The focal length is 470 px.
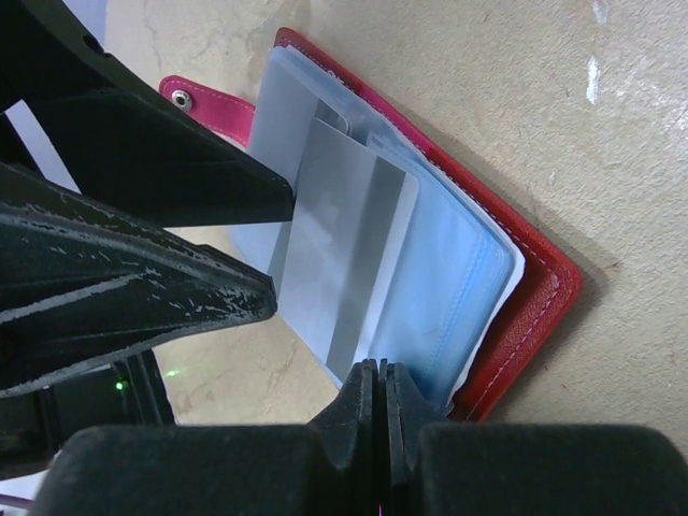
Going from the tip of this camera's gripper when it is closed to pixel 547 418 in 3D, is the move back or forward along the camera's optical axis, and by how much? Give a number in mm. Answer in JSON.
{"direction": "back", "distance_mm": 32}

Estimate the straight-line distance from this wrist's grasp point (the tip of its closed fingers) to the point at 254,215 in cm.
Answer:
7.3

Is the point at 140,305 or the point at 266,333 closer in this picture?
the point at 140,305

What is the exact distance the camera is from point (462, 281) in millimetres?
119

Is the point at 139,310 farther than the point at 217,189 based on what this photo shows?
No

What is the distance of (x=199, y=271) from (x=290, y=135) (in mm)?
74

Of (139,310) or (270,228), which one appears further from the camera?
(270,228)

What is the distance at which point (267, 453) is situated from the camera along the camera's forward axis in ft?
0.111

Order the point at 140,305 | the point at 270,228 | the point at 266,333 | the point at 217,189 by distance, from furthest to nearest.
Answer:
1. the point at 266,333
2. the point at 270,228
3. the point at 217,189
4. the point at 140,305

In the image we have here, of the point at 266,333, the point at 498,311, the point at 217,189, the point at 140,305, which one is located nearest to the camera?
the point at 498,311

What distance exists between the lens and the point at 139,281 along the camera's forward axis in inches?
5.02

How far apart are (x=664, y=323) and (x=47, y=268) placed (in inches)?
5.69

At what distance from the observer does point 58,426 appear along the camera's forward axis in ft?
1.344

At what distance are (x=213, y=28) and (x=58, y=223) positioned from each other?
186 millimetres

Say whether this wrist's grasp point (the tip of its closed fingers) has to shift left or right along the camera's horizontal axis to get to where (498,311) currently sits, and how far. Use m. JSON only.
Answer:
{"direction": "right", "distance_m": 0.026}

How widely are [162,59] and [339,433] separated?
1.046 ft

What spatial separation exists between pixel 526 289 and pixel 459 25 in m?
0.075

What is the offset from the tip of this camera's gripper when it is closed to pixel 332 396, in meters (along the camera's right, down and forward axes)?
(-0.017, 0.030, 0.051)

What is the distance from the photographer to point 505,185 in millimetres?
119

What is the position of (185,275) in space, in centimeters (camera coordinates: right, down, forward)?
(-4.1, 0.5, 12.7)

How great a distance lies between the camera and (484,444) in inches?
1.28

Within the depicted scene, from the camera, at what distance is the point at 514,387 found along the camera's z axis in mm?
123

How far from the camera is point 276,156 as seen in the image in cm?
18.8

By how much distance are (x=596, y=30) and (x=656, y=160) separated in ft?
0.105

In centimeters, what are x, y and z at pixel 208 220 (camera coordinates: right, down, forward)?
(-5.1, -1.4, 18.3)

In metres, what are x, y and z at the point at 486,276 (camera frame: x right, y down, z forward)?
(0.035, 0.005, 0.112)

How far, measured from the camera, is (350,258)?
15.9cm
